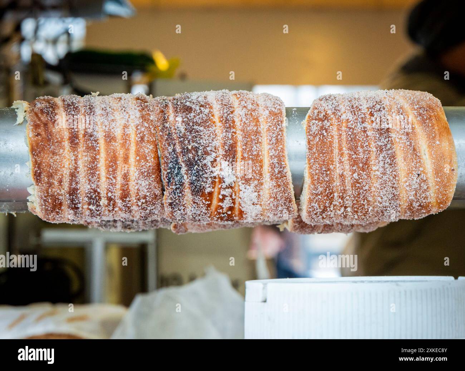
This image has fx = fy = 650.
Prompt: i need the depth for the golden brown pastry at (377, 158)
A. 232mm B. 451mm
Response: B

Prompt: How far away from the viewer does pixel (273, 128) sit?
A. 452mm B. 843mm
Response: A

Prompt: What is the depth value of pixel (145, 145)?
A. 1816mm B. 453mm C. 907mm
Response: B

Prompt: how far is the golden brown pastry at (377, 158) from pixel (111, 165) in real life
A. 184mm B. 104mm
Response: A

